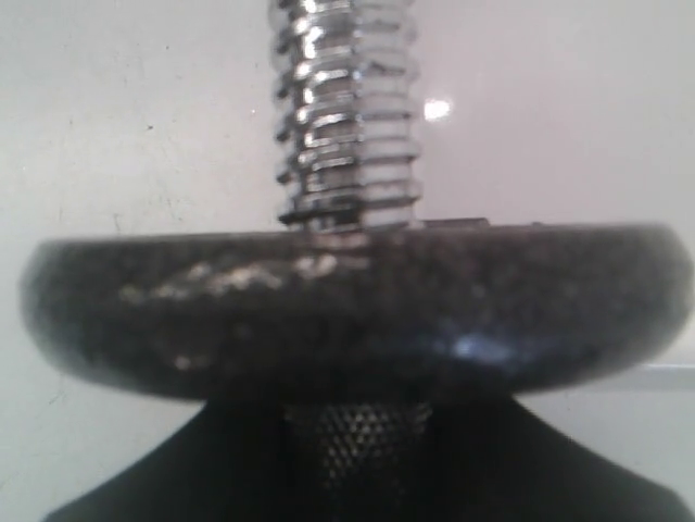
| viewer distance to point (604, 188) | 186 mm |
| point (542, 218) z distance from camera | 182 mm |
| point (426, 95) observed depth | 196 mm |
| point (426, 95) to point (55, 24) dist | 140 mm |
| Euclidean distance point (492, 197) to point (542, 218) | 18 mm |
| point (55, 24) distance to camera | 200 mm |
